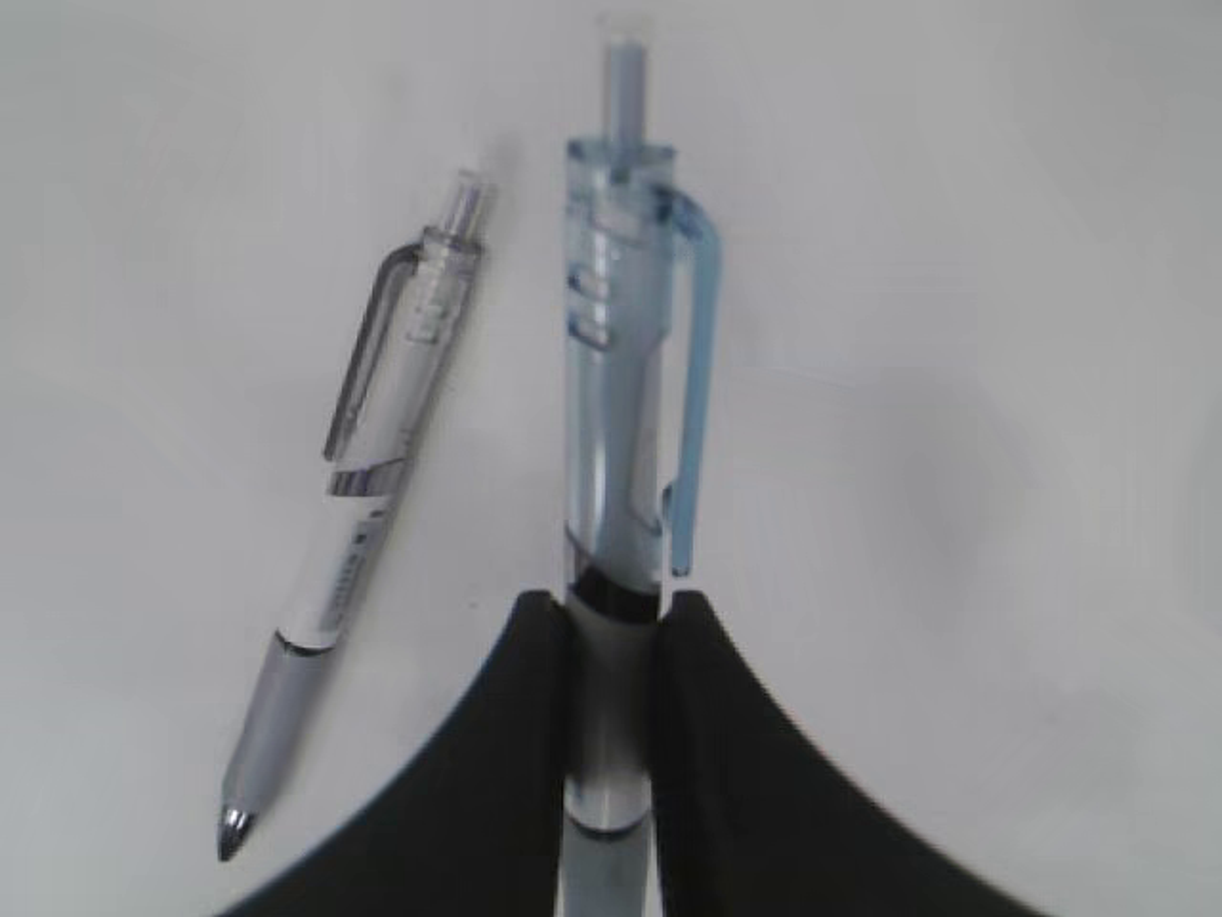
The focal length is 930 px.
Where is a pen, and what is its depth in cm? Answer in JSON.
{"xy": [422, 287], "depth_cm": 16.2}
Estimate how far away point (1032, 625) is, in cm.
19.1
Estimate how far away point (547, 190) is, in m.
0.166
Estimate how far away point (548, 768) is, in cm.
8.4
